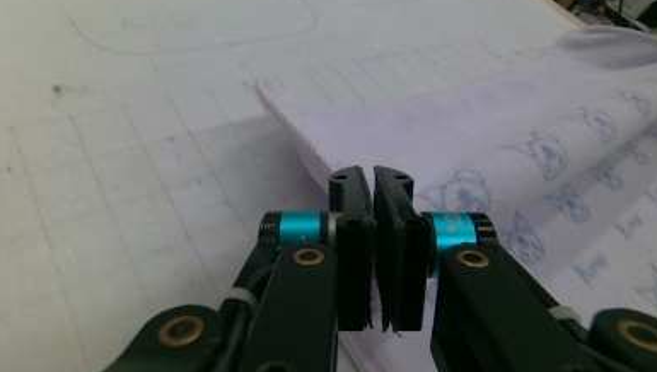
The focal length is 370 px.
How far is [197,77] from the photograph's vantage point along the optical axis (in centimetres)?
18.5

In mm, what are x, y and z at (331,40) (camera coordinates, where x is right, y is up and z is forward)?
(2, 96, 243)

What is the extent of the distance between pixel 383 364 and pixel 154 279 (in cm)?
8.3

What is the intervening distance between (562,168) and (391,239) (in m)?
0.143

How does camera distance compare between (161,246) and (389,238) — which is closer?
(389,238)

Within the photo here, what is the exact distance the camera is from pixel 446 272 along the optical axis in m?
0.070

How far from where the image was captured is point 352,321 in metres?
0.081

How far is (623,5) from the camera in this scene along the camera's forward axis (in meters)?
2.442

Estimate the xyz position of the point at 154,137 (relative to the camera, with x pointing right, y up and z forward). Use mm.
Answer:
(-74, 21, 157)

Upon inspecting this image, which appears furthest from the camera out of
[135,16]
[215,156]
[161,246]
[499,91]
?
[499,91]

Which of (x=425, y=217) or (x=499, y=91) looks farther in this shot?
(x=499, y=91)

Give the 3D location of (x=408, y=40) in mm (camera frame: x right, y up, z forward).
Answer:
(60, 109, 273)

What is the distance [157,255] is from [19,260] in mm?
39

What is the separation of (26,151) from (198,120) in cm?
6.4

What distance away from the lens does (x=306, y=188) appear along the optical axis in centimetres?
16.4

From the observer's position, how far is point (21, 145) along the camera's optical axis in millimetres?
137

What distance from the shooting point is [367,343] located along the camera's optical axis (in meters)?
0.131

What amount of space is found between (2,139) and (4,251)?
0.048 m

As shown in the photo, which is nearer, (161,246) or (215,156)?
(161,246)

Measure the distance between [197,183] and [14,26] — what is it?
0.119 metres

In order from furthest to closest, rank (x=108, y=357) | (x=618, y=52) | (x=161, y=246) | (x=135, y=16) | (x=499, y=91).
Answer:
1. (x=618, y=52)
2. (x=499, y=91)
3. (x=135, y=16)
4. (x=161, y=246)
5. (x=108, y=357)

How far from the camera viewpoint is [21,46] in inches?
6.50

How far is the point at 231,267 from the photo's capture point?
0.438 feet
